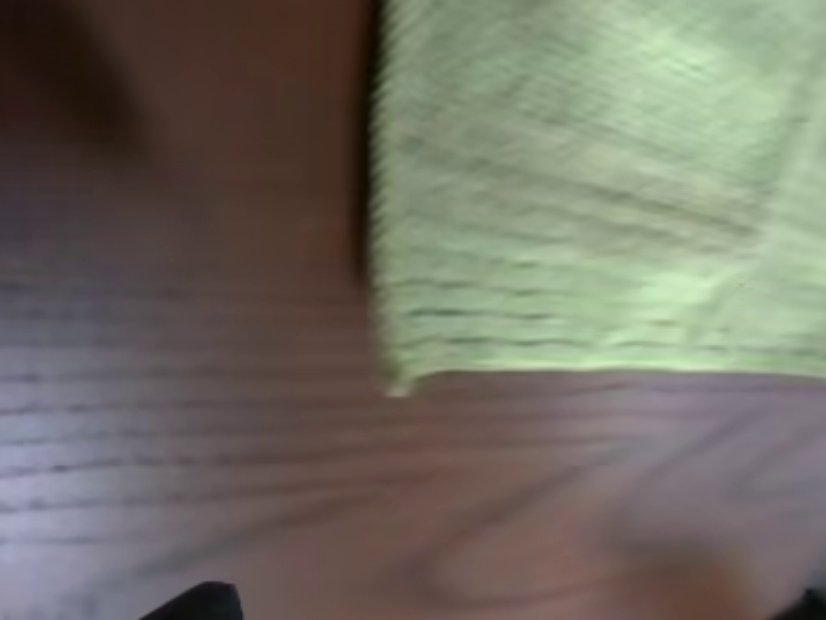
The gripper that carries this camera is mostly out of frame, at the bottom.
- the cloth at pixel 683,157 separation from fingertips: 15.5 centimeters
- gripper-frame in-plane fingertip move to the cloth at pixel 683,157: right: 5.1 centimeters, then up: 3.9 centimeters
